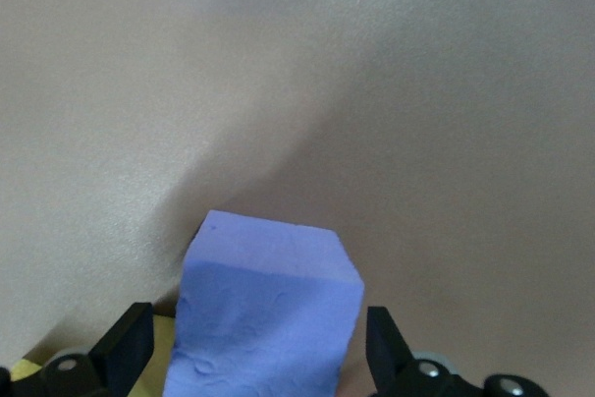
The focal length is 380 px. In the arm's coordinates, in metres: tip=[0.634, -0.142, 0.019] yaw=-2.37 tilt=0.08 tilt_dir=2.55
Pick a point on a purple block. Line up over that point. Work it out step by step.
Purple block: pixel (261, 331)
Spot straight below the gripper: (260, 327)
Error right in the picture: about 0.003 m
Error up in the picture: about 0.018 m
Picture right, in the arm's axes = (cos(yaw), sin(yaw)) = (cos(-2.37), sin(-2.37)) = (-0.717, -0.697)
Picture up, in the arm's axes = (-sin(yaw), cos(yaw)) = (0.697, -0.717)
Move = error right * picture right + error up * picture up = 0.003 * (-0.717, -0.697) + 0.018 * (0.697, -0.717) = (0.010, -0.015) m
Target = tip + move = (0.634, -0.142) + (0.010, -0.015) = (0.644, -0.157) m
Length of the move = sqrt(0.010^2 + (-0.015)^2) = 0.018 m
Already lined up (within 0.02 m)? 0.018 < 0.02, so yes
